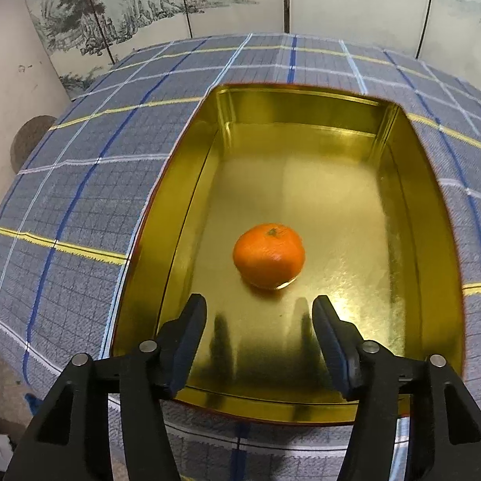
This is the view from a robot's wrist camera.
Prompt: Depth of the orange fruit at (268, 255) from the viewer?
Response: Around 12.3 centimetres.

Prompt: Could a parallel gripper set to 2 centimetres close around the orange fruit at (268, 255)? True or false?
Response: false

